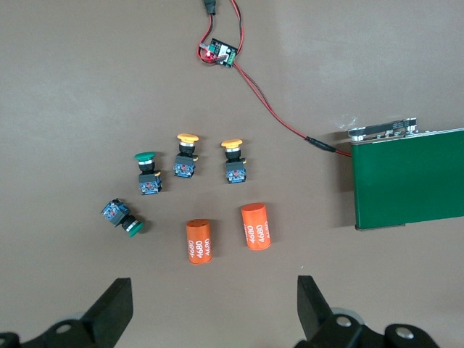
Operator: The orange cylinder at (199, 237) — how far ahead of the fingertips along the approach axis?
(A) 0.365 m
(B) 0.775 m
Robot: A
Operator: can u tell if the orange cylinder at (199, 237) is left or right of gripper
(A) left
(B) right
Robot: A
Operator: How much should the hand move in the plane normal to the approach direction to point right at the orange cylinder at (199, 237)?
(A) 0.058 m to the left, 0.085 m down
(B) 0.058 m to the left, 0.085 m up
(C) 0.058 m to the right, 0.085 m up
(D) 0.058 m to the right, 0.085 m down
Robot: A
